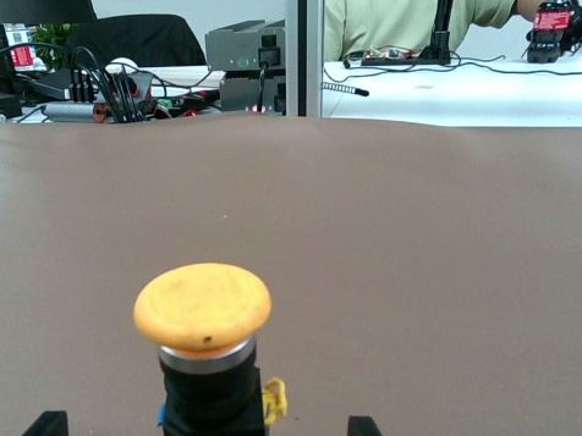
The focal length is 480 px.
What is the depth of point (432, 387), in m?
0.200
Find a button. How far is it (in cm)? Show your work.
Location: (203, 309)
Edges: (133, 317), (270, 300)
Size in pixels = sqrt((270 - 133)**2 + (317 - 300)**2) = 138 px
Real size ~ 3.8 cm
Distance = focal length * real size / size in pixels = 480 * 3.8 / 138 = 13.2 cm
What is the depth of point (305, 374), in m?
0.211
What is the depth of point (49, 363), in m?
0.228
